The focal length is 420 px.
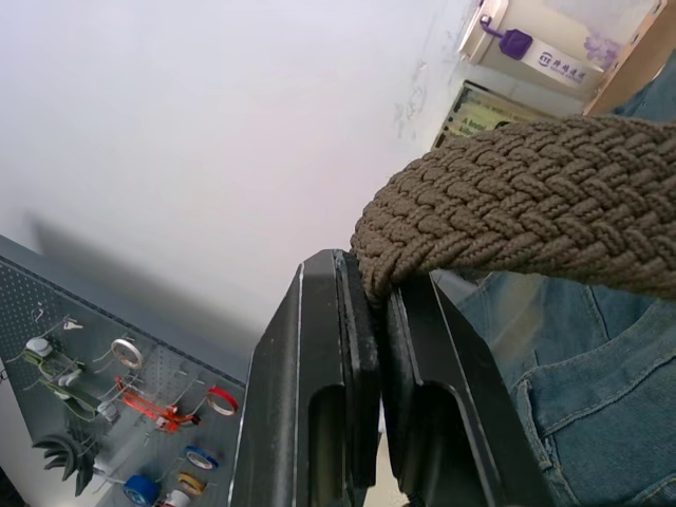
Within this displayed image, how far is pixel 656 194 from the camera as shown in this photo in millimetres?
65

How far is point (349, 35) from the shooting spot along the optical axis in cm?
65.2

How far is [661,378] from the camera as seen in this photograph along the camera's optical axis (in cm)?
23.0

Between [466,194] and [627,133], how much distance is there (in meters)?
0.03

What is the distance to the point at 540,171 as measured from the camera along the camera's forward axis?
6.9 cm

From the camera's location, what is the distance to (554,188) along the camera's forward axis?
6.7 cm

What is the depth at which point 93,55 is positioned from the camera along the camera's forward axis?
0.82 metres

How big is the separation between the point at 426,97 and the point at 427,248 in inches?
25.31

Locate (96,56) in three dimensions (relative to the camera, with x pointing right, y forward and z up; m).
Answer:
(-0.476, 0.821, 0.377)

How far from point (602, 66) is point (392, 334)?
56.7 centimetres

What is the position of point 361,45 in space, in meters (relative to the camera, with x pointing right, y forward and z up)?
(0.043, 0.653, 0.316)

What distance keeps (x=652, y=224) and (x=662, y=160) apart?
1.2 centimetres

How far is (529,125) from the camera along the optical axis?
0.07 meters

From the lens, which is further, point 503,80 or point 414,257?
point 503,80

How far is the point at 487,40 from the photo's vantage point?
0.51 m

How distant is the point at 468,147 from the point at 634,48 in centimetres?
52.7

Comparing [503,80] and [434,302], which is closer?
[434,302]

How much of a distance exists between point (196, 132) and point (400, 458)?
33.68 inches

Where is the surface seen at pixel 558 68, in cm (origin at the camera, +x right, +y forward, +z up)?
(27.2, 49.4, 21.4)

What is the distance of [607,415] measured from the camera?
0.26m

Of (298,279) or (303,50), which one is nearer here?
(298,279)
